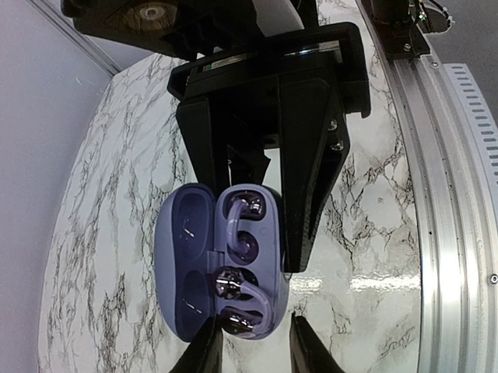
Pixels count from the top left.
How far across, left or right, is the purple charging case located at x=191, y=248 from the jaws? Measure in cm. 2.5 cm left
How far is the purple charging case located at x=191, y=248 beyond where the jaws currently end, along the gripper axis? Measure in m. 0.016 m
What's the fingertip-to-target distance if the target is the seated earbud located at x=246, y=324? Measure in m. 0.005 m
